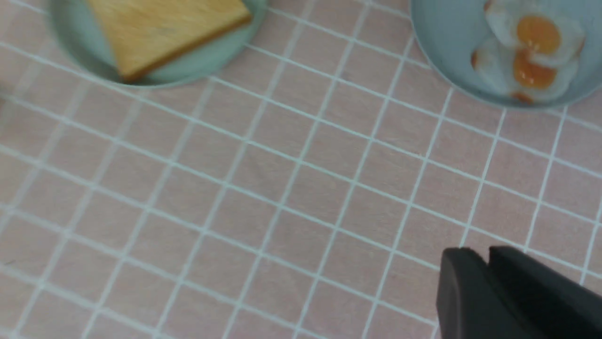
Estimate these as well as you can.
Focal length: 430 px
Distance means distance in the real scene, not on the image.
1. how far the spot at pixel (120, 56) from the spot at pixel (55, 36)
0.062 meters.
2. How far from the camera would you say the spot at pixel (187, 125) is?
0.359 meters.
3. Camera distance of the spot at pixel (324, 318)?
0.324 meters.
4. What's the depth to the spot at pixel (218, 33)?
0.364 meters.
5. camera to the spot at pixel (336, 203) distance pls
0.345 meters.
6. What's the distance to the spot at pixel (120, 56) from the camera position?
0.352 meters.
